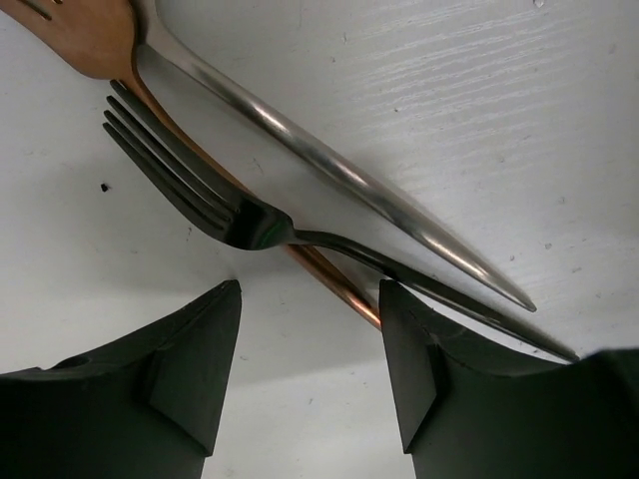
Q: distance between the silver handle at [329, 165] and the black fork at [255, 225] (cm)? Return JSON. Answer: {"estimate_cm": 3.0}
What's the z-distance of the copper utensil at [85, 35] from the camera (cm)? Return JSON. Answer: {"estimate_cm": 9.4}
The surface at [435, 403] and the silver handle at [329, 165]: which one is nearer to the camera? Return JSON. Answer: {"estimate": "surface at [435, 403]"}
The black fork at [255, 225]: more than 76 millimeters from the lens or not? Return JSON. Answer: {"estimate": true}
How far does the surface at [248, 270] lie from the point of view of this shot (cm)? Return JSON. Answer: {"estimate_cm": 14.5}
